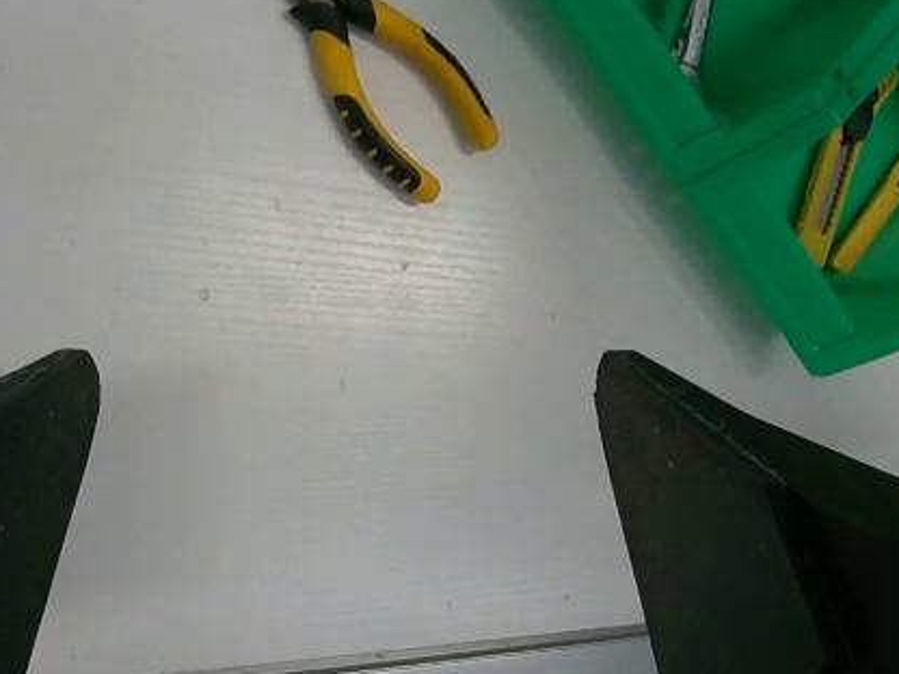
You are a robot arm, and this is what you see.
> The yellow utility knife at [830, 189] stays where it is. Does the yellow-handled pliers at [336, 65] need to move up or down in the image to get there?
down
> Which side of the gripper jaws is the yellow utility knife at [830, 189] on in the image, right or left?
right
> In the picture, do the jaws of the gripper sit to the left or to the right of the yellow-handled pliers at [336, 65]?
right
